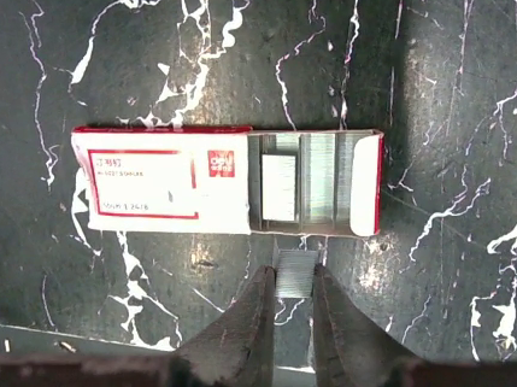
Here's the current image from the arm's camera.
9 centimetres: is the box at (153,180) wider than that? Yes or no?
no
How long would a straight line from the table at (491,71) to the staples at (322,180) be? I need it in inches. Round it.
3 inches
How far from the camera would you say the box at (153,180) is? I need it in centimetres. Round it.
18 centimetres
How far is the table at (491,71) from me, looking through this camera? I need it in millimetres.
162 millimetres
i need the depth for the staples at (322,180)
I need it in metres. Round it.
0.17 metres
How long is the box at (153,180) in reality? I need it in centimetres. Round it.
11 centimetres
